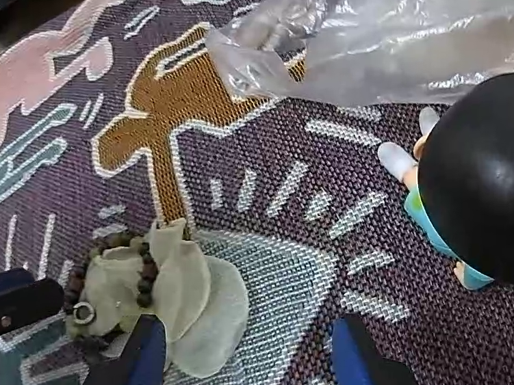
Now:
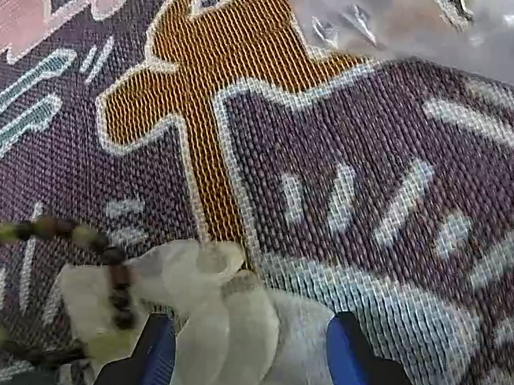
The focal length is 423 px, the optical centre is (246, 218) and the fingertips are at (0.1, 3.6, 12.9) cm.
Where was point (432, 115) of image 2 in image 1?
[310, 131]
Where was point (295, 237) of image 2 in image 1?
[217, 218]
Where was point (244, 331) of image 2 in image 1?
[189, 284]
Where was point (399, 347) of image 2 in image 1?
[281, 281]
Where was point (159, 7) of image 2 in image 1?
[135, 70]
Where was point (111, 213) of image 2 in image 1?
[103, 216]
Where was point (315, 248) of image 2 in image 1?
[229, 223]
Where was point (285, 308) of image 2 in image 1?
[215, 266]
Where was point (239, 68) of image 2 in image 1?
[187, 112]
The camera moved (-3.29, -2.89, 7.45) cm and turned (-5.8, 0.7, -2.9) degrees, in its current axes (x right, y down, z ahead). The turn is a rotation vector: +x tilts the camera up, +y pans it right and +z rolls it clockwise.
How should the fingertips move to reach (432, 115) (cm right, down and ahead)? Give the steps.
In image 1: (310, 131)
Lens distortion: too large to triangulate
Depth ≈ 13.9 cm
Right of the camera ≈ 6.7 cm
Down from the camera ≈ -3.7 cm
Offset = (right, down, depth) - fingertips = (6.7, -3.7, 13.9) - (0.1, 3.6, 12.9) = (6.6, -7.3, 1.0) cm
Would closing now pinch that exact spot? no
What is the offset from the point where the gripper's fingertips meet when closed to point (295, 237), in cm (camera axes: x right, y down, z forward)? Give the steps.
In image 1: (217, 218)
Lens distortion: small
Corrected for the turn = (217, 218) rotated by (5.8, -0.7, 2.9) degrees = (213, 173)
Shift in x = 213 - 295 = -82 px
Pixels from centre = 213 - 246 = -33 px
Depth = (focal length * move right - pixels from centre * move ahead) / shift = (423 * (-3.29) - (-33) * 7.45) / (-82) = (-1391.67 - (-245.85)) / (-82) = -1145.82 / (-82) = 14.0 cm
Right of the camera = (x - centre x) * depth / focal length = (295 - 246) * 14.0 / 423 = 1.6 cm
Down from the camera = (y - centre y) * depth / focal length = (237 - 218) * 14.0 / 423 = 0.6 cm
Offset = (right, down, depth) - fingertips = (1.6, 0.6, 14.0) - (0.1, 3.6, 12.9) = (1.5, -3.0, 1.1) cm
Would closing now pinch that exact spot? no
